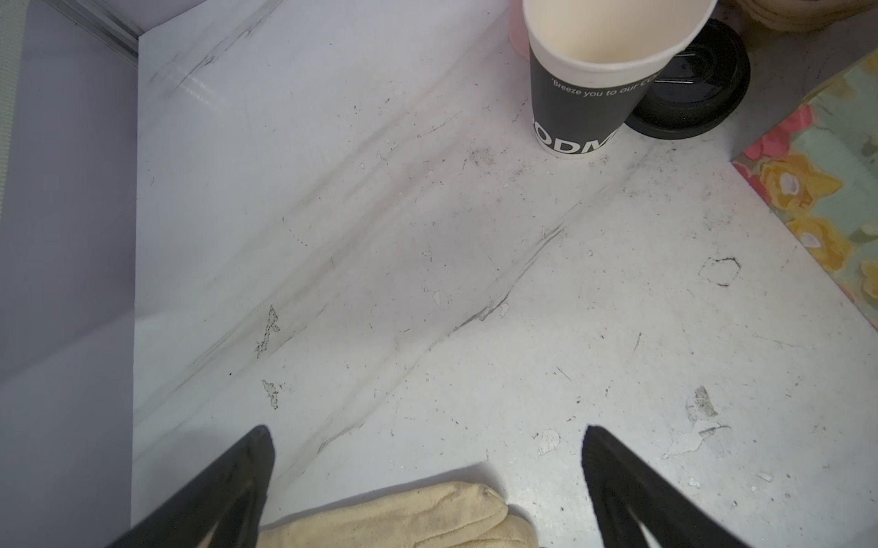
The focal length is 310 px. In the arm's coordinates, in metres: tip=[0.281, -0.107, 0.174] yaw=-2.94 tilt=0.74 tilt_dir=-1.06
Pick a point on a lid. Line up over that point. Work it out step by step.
Lid: pixel (696, 92)
Spot straight below the gripper: (480, 385)
Gap right in the picture: about 0.166 m
Gap up in the picture: about 0.194 m
Picture right, in the arm's axes = (cos(yaw), sin(yaw)) = (cos(-2.94), sin(-2.94)) = (-0.980, -0.200)
Picture up, in the arm's axes = (-sin(yaw), cos(yaw)) = (0.200, -0.980)
Move = gap right * picture right + gap up * picture up = 0.166 * (-0.980, -0.200) + 0.194 * (0.200, -0.980) = (-0.124, -0.223) m
Target = tip + move = (0.281, -0.107) + (-0.124, -0.223) = (0.157, -0.330) m
Distance to move = sqrt((-0.124)^2 + (-0.223)^2) = 0.255 m
Already lined up (within 0.02 m)? 0.255 >= 0.02, so no
